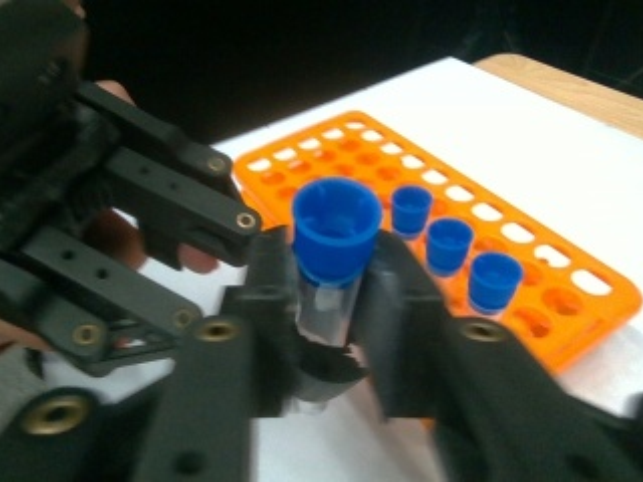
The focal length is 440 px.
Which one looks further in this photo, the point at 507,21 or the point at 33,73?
the point at 507,21

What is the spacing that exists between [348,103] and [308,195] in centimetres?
43.3

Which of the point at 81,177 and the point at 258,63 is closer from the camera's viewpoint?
the point at 81,177

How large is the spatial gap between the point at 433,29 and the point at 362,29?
331mm

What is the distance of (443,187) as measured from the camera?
0.294m

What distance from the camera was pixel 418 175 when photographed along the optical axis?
1.006 ft

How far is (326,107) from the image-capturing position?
47.9cm

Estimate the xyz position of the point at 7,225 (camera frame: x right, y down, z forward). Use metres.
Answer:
(-0.076, -0.004, 0.098)

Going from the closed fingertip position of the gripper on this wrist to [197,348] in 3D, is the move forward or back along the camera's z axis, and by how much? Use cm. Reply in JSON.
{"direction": "back", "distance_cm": 5.0}

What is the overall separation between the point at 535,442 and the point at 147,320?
0.083m

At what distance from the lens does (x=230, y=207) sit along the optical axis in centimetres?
12.7

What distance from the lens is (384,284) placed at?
2.94 inches

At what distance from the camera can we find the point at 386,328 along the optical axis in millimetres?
75

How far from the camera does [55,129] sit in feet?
0.388

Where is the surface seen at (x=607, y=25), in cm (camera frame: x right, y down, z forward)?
(78.4, -59.6, 127.5)

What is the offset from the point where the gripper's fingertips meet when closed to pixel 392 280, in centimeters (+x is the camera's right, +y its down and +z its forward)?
(1.4, 0.0, -3.8)

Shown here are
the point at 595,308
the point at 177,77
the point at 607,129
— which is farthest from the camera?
the point at 177,77

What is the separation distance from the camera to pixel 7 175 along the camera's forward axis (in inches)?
4.11

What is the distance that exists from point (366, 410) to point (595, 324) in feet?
0.393

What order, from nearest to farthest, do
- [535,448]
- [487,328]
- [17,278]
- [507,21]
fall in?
[535,448], [487,328], [17,278], [507,21]

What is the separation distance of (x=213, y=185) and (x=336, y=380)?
3.01 inches

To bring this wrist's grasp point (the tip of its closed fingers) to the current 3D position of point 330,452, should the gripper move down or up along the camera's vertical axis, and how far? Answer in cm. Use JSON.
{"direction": "down", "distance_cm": 10.3}

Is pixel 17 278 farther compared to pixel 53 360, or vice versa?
pixel 53 360

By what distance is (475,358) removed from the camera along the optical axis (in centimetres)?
6.4

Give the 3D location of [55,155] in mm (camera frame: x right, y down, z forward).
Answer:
(-74, -24, 114)

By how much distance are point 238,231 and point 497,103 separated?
0.411 m

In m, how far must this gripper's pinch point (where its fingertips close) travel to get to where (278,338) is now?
0.041
